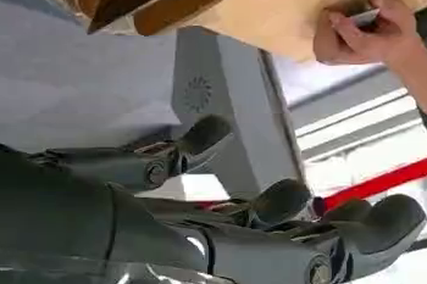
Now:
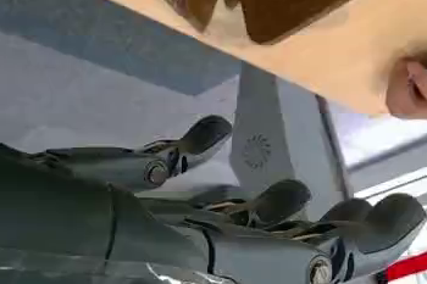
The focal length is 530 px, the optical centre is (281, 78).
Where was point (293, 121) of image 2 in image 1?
[233, 64]
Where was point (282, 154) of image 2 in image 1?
[223, 97]
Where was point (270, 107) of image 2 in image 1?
[210, 51]
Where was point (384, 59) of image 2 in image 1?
[310, 8]
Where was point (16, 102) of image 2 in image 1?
out of view
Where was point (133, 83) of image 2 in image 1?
[70, 28]
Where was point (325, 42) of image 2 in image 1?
out of view
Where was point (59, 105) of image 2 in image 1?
out of view
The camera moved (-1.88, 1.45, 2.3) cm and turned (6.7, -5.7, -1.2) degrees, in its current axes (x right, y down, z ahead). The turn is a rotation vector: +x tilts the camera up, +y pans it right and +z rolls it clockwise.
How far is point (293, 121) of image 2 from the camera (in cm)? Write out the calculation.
In image 1: (233, 64)
Lens distortion: small
Corrected for the turn = (233, 64) rotated by (-6.7, 5.7, 1.2) degrees = (285, 126)
Shift in x = 285 - 293 = -8 px, too small to triangulate
Depth: about 143.4 cm
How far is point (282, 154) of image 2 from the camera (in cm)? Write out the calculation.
In image 1: (223, 97)
Lens distortion: small
Corrected for the turn = (223, 97) rotated by (-6.7, 5.7, 1.2) degrees = (275, 159)
Shift in x = 275 - 282 = -7 px, too small to triangulate
Depth: about 135.7 cm
